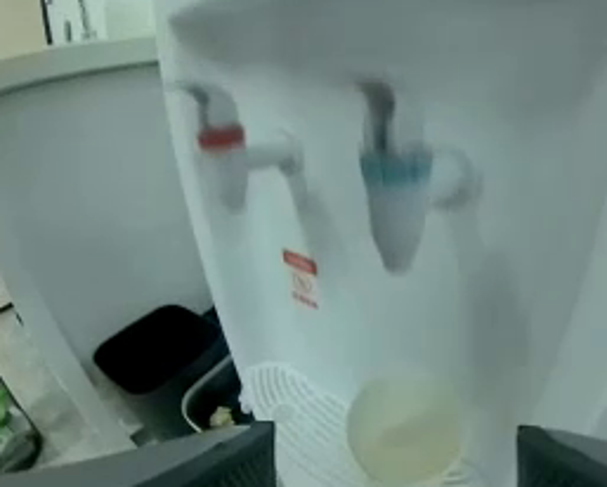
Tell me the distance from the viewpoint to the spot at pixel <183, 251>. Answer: approx. 81.4 cm
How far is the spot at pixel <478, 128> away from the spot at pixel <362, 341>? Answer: approx. 16.5 cm
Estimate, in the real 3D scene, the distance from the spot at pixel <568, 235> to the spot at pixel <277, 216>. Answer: approx. 18.1 cm
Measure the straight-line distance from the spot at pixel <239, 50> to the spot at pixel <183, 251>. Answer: approx. 67.3 cm
